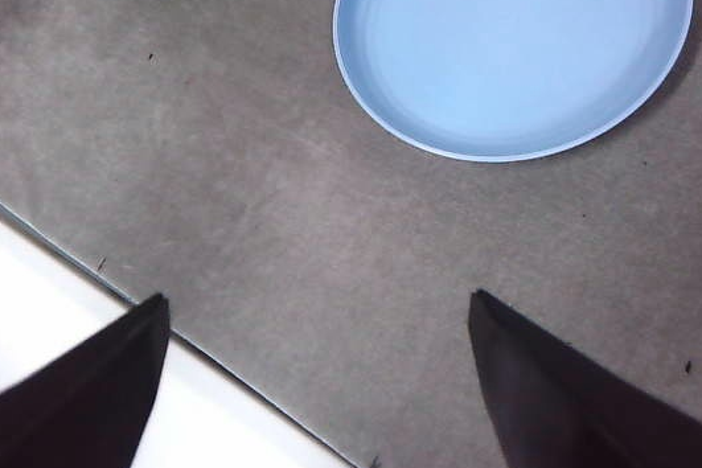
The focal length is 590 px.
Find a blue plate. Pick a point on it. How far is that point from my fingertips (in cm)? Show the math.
Where the fingertips would meet: pixel (323, 311), depth ≈ 12.3 cm
Blue plate: pixel (514, 4), depth ≈ 36.8 cm
Ahead = object depth - fingertip depth = 36.8 - 12.3 = 24.5 cm
Right of the fingertips ≈ 12.0 cm
Down from the fingertips ≈ -13.1 cm
Distance = sqrt(ahead^2 + right^2 + down^2) = sqrt(24.5^2 + 12.0^2 + (-13.1)^2) = 30.3 cm
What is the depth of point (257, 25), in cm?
43.0
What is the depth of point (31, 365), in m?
0.399
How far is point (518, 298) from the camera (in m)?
0.319
